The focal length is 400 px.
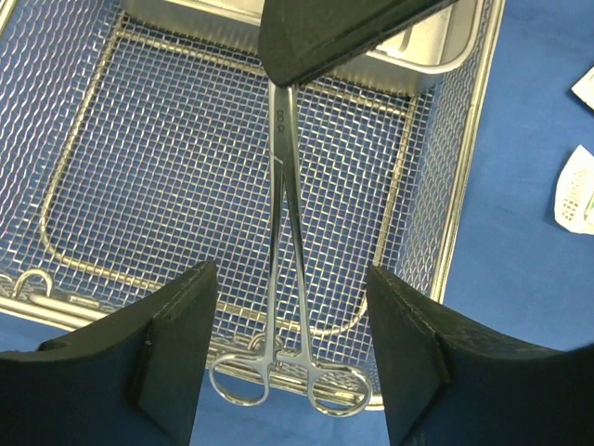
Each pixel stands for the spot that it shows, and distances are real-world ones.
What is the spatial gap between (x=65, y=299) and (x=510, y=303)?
0.825ft

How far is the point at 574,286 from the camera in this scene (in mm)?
255

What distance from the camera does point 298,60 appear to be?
0.316 feet

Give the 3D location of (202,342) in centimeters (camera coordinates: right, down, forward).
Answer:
(-2.9, 3.7, 12.4)

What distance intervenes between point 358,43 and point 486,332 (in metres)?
0.07

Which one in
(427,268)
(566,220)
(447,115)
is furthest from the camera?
(566,220)

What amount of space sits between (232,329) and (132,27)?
0.21 meters

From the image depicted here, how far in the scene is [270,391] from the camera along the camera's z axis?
0.769 feet

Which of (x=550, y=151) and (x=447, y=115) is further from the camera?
(x=550, y=151)

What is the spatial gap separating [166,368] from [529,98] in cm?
29.3

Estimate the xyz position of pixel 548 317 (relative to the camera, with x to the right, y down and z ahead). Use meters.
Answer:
(0.158, 0.059, 0.250)

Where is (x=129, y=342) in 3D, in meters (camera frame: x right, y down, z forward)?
(-0.032, 0.023, 0.076)

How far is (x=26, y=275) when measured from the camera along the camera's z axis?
0.18 meters

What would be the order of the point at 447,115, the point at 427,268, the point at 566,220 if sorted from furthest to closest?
1. the point at 566,220
2. the point at 447,115
3. the point at 427,268

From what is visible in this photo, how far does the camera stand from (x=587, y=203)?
263 mm

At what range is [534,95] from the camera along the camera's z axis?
0.911ft

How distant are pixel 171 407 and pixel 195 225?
16.5 centimetres

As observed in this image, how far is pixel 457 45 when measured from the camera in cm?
25.4

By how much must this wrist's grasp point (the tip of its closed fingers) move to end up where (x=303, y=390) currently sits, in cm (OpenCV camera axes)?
(0.6, 5.4, 2.4)

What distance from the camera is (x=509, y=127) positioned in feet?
0.89

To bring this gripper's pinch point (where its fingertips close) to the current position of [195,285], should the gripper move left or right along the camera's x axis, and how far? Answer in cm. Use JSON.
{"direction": "left", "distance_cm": 2.7}

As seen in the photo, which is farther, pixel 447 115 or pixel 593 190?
pixel 593 190

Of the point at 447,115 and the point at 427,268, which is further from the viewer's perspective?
the point at 447,115

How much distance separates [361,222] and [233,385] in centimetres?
12.6

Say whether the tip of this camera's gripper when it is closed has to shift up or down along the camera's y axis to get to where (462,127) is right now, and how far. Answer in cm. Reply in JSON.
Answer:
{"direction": "up", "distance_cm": 6.9}

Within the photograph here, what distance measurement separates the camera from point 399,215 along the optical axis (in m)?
0.26

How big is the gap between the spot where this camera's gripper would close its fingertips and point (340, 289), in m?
0.11
